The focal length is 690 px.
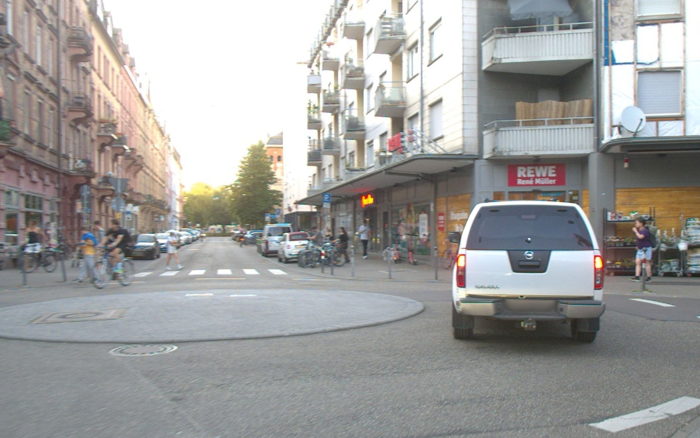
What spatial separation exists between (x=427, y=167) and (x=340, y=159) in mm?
20259

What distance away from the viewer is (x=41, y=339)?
928 centimetres

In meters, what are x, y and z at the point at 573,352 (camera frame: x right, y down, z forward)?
(2.65, 1.51, 8.07)

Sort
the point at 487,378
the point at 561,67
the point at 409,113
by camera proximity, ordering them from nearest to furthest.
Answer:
the point at 487,378 < the point at 561,67 < the point at 409,113

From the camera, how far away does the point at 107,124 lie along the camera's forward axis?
51223 mm

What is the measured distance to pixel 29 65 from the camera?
102 ft

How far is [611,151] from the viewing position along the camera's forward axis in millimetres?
20316

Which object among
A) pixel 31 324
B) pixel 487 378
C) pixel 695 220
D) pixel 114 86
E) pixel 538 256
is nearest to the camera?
pixel 487 378

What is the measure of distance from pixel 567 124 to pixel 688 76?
3641 mm

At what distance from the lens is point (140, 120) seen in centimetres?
7816

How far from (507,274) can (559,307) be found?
27.0 inches

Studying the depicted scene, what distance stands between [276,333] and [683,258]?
14.9 metres

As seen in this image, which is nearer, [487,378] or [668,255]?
[487,378]

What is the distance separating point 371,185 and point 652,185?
54.4 ft

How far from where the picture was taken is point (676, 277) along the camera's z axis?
18.2 m

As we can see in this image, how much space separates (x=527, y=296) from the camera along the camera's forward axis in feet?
26.4

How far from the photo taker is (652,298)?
1402 cm

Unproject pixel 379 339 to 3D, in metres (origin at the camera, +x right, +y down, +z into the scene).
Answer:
(0.38, 1.50, 8.99)

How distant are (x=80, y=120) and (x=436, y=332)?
36.0 m

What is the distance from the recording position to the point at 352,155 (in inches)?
1641

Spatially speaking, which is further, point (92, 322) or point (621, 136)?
point (621, 136)

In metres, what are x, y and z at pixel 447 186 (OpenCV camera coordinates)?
(3.58, -1.14, 25.10)

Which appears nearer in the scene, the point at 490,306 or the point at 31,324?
the point at 490,306
